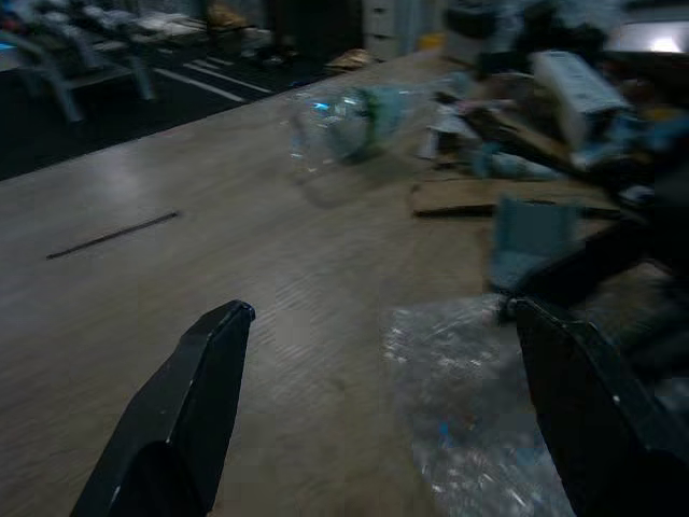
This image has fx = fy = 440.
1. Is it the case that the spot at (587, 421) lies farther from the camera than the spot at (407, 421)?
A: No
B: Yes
A
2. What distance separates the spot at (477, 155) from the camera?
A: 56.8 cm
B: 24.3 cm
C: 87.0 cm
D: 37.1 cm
D
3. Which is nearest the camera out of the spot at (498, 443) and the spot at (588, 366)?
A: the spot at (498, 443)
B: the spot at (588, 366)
B
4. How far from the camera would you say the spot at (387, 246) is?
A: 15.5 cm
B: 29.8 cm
B
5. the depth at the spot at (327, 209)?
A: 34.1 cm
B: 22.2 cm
A
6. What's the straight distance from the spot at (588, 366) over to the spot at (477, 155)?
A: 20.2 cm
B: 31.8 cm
B
